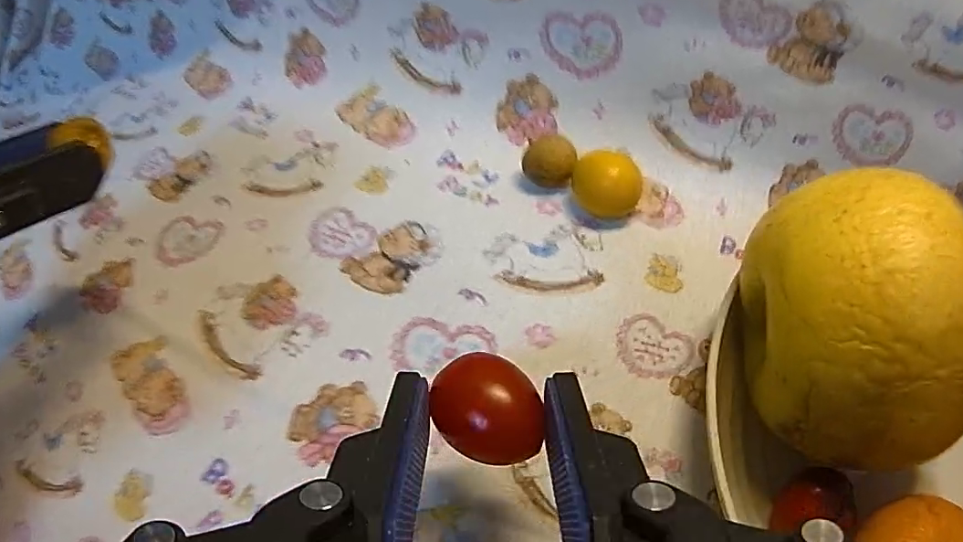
Camera-relative depth: does the orange seen at (924, 541) move closer or farther to get to the cream plate seen at (757, 455)?
a) farther b) closer
a) farther
Which way, left or right, should the orange seen at (924, 541) be dragged across the image to reach the dark red tomato seen at (487, 413)?
a) right b) left
b) left
Which way in the image, up or down, should the robot move the dark red tomato seen at (487, 413) to put it at the orange seen at (924, 541)?
a) up b) down
b) down
Which way, left or right, should the orange seen at (924, 541) be dragged across the image to reach the cream plate seen at (757, 455)?
a) right b) left
b) left
